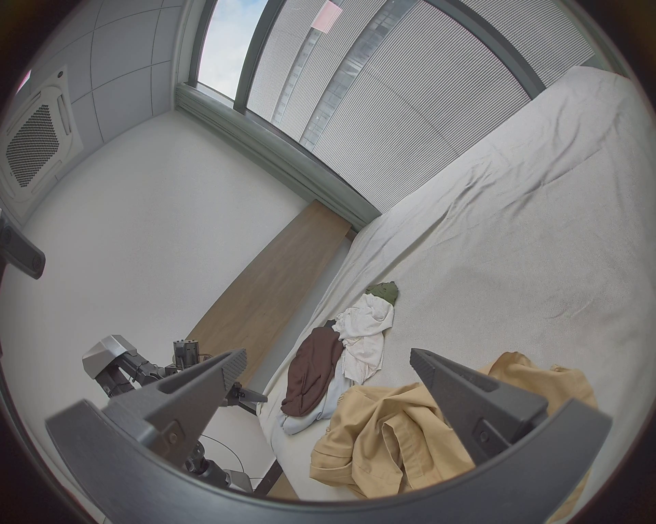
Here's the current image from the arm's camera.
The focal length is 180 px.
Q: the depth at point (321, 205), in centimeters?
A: About 146.1 cm.
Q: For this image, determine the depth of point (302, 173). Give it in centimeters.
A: Estimated at 127.0 cm.
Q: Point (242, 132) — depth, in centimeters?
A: The depth is 118.2 cm.
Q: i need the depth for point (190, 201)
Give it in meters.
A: About 1.015 m from the camera.
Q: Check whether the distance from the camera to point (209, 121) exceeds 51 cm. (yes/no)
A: Yes
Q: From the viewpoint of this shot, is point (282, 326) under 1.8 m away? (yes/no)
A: Yes
